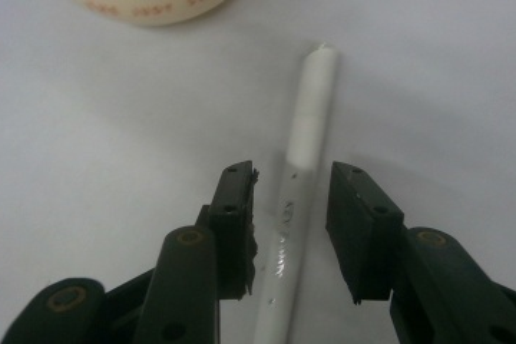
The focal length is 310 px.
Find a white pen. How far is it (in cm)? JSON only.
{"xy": [306, 142], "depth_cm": 11.9}
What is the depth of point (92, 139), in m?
0.13
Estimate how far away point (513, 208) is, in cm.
12.5
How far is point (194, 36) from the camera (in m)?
0.13
